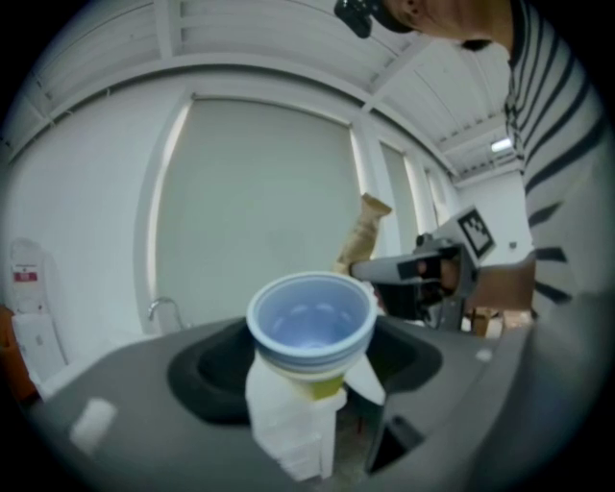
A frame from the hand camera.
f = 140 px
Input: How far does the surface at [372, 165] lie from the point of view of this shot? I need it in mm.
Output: About 1123 mm
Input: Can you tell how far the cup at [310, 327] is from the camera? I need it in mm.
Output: About 94 mm
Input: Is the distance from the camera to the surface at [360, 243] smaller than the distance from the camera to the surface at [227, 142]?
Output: Yes
